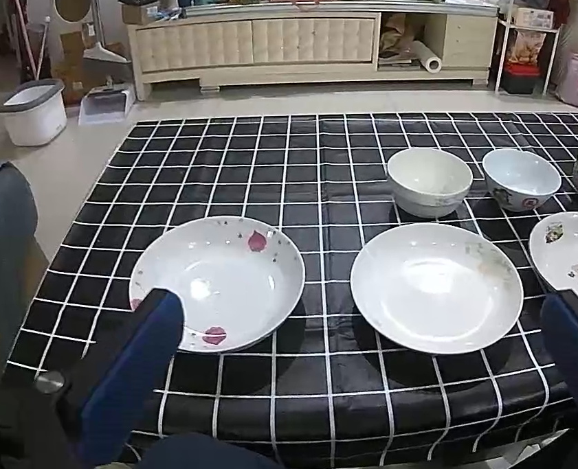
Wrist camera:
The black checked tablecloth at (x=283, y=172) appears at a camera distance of 62.7 cm.
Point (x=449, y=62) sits 180.5 cm from the camera.
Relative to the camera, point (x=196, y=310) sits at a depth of 43.6 cm.
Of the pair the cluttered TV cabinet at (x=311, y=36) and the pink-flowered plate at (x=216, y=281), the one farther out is the cluttered TV cabinet.
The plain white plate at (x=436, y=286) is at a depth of 43.9 cm.
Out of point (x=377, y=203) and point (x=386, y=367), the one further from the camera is point (x=377, y=203).
